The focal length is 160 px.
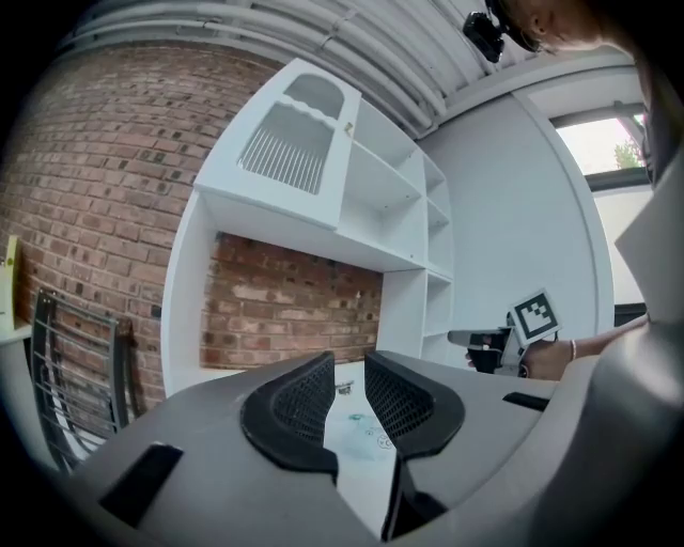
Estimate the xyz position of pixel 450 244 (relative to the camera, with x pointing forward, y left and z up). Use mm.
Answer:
(765, -547, 144)

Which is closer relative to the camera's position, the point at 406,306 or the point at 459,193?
the point at 406,306

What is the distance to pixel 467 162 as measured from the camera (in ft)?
2.79

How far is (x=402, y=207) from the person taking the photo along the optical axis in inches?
27.80

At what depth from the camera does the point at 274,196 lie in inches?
10.85

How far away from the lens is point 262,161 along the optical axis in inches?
10.62

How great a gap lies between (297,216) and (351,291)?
0.51 m

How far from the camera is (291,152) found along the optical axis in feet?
1.00

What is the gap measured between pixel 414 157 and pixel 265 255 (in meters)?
0.84

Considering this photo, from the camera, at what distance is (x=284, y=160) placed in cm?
29.7

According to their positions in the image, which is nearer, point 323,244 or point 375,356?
point 375,356

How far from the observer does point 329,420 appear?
359 mm

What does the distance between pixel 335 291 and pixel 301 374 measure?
63.4 centimetres

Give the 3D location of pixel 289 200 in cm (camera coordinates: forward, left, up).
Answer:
(29.2, 11.3, 14.0)

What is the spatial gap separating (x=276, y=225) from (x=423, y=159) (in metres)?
0.84

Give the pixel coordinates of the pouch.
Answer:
[358, 433]

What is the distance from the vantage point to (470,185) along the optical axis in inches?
32.54

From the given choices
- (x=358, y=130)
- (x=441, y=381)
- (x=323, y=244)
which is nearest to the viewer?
(x=441, y=381)
